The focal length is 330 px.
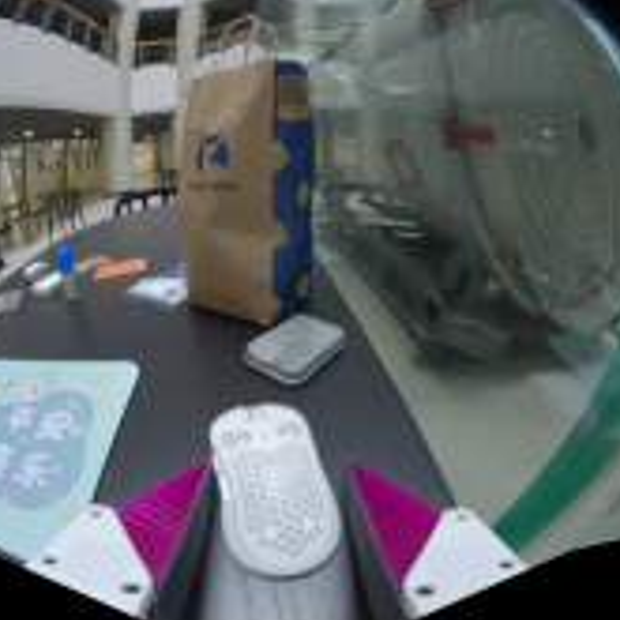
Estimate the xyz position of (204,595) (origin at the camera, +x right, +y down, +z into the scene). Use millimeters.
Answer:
(-50, 144, 112)

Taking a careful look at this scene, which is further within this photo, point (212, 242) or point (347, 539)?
point (212, 242)

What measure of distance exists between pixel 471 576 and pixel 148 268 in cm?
59.0

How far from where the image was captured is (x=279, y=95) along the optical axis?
0.261 metres

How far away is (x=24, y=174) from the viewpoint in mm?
4034

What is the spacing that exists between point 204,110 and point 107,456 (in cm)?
33.8

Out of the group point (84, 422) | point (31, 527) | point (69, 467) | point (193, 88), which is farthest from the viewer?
point (193, 88)

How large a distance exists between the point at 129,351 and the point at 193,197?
18.0cm

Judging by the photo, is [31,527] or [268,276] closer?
[31,527]

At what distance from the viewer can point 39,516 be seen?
0.123 m

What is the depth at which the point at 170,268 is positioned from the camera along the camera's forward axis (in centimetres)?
52.5

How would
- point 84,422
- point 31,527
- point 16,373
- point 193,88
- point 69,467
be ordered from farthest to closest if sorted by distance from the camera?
1. point 193,88
2. point 16,373
3. point 84,422
4. point 69,467
5. point 31,527

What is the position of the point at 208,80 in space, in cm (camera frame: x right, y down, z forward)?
(-10.1, -25.6, 28.0)

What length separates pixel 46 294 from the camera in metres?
0.418

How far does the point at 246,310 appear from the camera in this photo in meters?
0.367

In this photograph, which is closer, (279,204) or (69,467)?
(69,467)

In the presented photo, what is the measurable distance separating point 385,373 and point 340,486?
13.5 cm

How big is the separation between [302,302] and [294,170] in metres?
0.171

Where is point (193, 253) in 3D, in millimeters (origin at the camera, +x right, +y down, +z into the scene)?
(-132, -68, 360)

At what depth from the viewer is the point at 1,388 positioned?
0.219 meters

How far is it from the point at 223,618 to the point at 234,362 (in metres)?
0.227

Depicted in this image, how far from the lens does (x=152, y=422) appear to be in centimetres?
22.4

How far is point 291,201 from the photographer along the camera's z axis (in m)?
0.318
